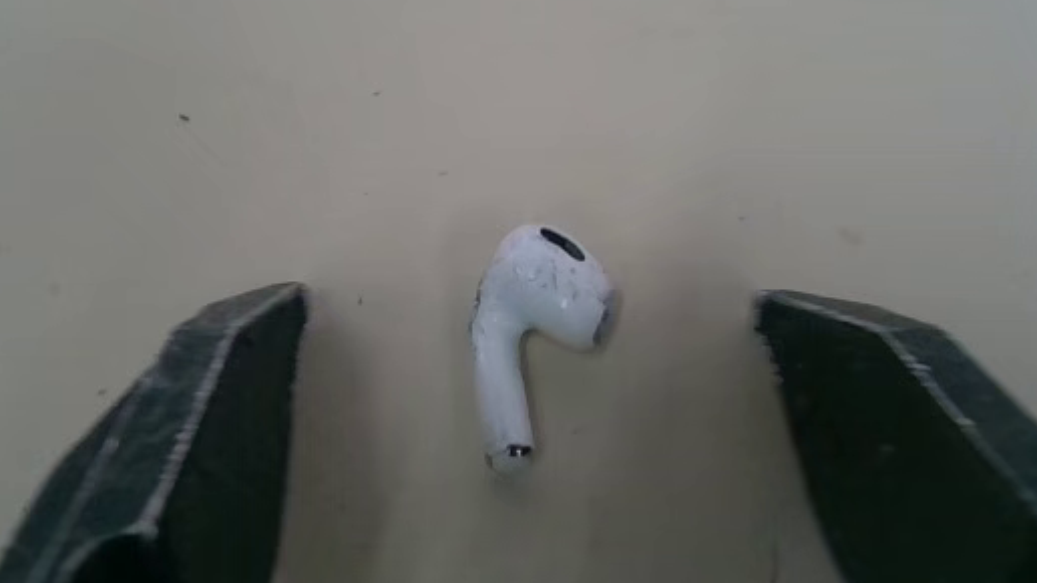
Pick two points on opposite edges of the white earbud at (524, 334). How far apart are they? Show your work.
True size ≈ 2.4 cm
Opposite edges: (478, 409), (580, 245)
Size in pixels = √((580 − 478)² + (409 − 245)²) = 193 px
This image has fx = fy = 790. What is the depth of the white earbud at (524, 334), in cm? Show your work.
Distance = focal length × true size / size in pixels = 790 × 2.4 / 193 = 9.8 cm
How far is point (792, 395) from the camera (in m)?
0.096
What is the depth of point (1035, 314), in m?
0.100
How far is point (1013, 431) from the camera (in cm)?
6.4
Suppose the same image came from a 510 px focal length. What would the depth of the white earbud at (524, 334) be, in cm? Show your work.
Distance = focal length × true size / size in pixels = 510 × 2.4 / 193 = 6.3 cm
